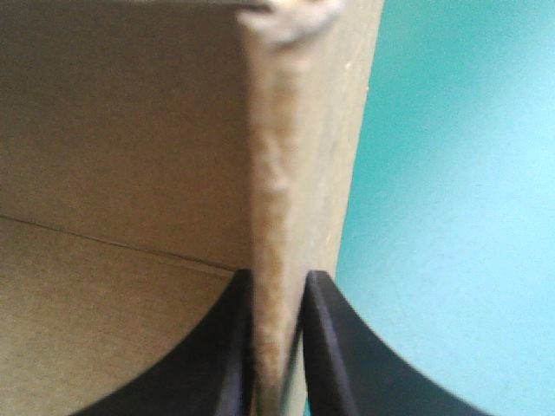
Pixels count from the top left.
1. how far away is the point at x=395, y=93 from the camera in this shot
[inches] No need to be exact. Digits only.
12
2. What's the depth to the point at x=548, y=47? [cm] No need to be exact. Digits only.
31
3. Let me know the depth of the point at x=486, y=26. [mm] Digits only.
325
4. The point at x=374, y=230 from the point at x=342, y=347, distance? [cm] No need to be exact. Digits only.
17
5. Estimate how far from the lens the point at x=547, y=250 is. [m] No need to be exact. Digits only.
0.23
